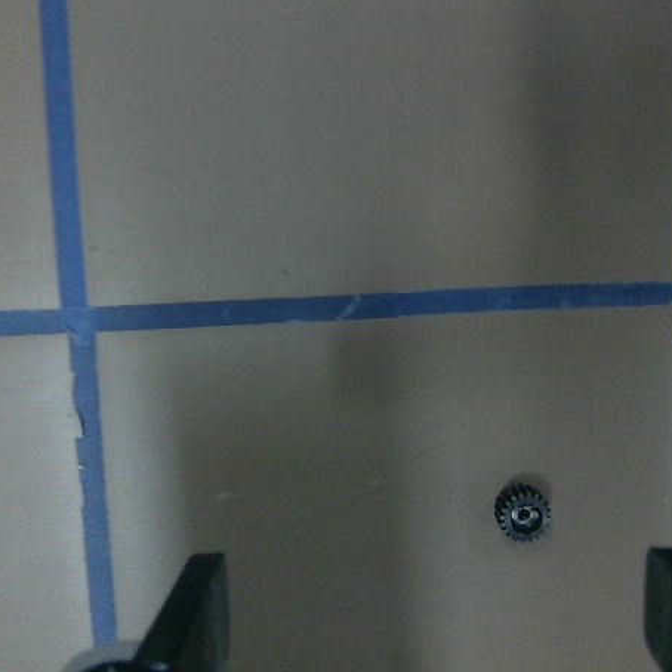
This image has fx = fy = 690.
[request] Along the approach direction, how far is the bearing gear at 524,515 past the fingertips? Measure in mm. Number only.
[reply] 122
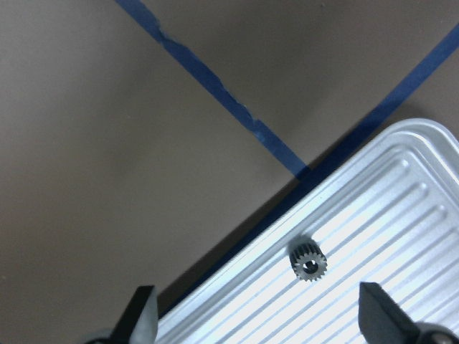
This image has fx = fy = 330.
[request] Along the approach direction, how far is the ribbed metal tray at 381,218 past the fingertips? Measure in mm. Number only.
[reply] 56
